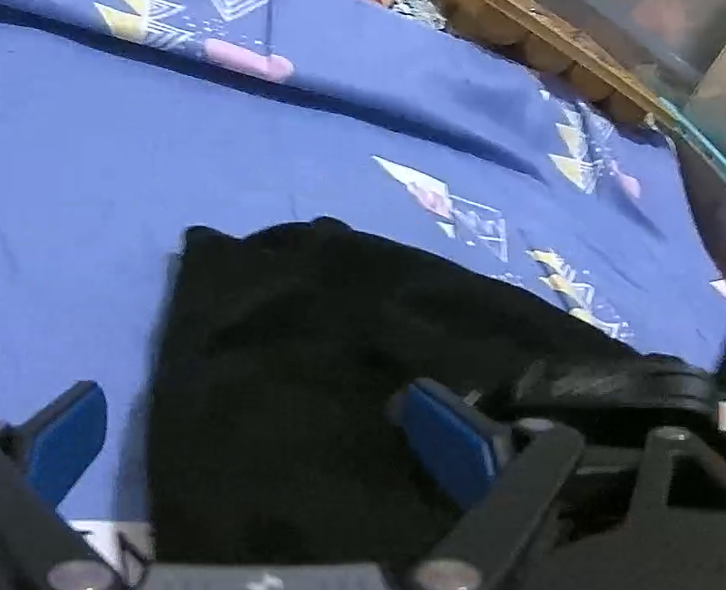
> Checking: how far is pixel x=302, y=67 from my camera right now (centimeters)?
54.4 centimeters, roughly.
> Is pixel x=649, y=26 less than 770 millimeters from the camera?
No.
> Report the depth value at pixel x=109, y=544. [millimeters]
Pixel x=109, y=544 sits about 195 millimeters away.
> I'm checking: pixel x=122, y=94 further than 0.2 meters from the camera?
Yes.
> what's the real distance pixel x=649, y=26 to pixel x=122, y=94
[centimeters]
About 107.7 centimeters.
